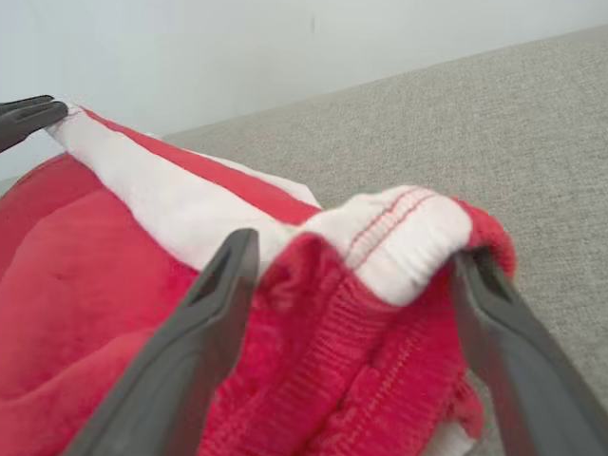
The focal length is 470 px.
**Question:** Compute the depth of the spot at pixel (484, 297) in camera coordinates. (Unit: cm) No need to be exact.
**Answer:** approximately 8 cm

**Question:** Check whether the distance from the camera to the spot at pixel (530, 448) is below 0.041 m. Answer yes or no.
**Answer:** no

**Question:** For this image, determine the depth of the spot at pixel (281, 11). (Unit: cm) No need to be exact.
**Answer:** approximately 46 cm

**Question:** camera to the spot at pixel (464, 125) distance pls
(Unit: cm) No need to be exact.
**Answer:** approximately 22 cm

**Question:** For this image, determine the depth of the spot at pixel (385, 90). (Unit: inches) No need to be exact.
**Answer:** approximately 12 in

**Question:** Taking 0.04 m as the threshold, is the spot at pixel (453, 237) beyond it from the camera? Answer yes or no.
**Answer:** yes

